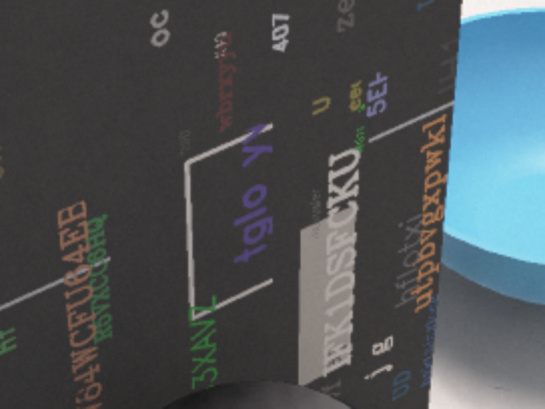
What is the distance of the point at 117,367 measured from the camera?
19.03 inches

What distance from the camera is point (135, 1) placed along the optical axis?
41.5 cm

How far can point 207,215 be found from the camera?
472 millimetres

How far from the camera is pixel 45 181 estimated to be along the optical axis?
42.9cm

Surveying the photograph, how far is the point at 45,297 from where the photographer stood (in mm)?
451

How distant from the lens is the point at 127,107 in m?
0.433

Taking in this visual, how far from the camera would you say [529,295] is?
0.616 meters
